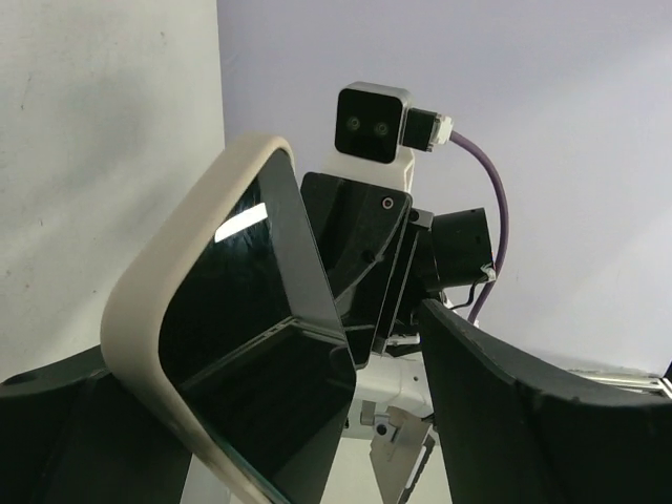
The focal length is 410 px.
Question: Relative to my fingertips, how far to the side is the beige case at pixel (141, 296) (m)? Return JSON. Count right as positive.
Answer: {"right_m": -0.026}

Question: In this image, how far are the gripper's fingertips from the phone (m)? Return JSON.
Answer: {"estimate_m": 0.066}

